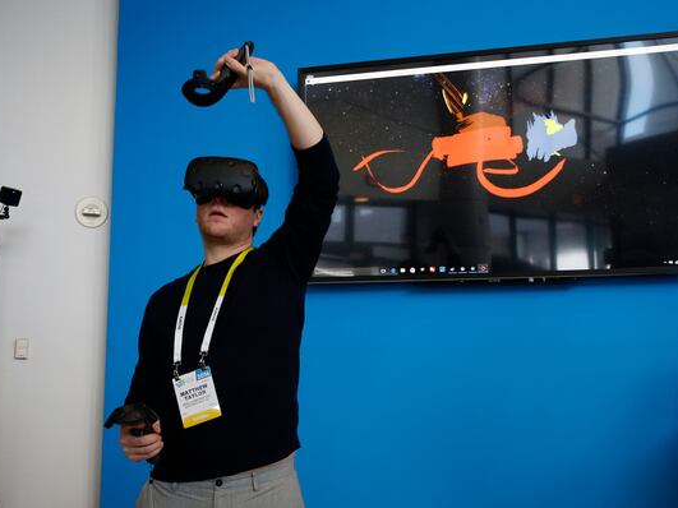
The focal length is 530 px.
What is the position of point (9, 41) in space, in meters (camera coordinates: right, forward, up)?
(-1.77, 2.86, 1.14)

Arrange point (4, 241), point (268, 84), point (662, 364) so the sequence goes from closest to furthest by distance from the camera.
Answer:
point (268, 84), point (662, 364), point (4, 241)

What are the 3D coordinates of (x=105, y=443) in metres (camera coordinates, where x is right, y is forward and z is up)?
(-1.07, 2.42, -0.86)

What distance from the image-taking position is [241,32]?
2.53m

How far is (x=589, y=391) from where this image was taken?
204 centimetres

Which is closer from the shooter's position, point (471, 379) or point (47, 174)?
point (471, 379)

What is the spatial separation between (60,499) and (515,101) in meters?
2.76

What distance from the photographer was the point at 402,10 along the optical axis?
238cm

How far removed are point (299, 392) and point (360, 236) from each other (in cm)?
72

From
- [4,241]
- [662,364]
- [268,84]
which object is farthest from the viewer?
[4,241]

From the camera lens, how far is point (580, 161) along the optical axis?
2.06m

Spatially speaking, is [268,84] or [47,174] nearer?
[268,84]

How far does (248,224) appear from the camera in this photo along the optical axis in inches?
51.7

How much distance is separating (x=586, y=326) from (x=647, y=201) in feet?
1.73

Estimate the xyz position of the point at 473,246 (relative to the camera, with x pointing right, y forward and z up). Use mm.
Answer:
(540, 2125, 28)

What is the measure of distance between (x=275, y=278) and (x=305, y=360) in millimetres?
1119

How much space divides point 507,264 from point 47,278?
7.29 feet

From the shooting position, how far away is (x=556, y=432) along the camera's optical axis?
2.05m

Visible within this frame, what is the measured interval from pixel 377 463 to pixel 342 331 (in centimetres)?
56

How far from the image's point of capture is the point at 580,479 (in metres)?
2.02

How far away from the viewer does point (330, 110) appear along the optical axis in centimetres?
232

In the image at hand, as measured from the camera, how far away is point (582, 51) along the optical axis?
2.10 m

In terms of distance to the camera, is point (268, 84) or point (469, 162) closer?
point (268, 84)
